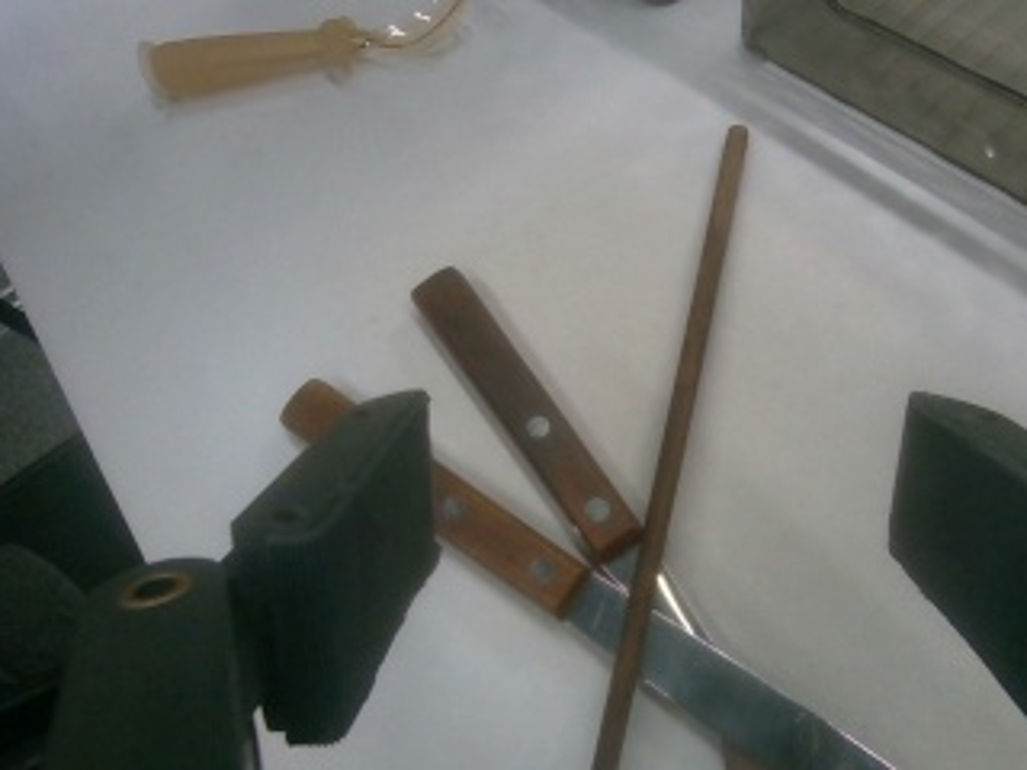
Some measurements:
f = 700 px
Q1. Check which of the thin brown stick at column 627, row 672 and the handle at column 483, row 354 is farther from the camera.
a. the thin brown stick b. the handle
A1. b

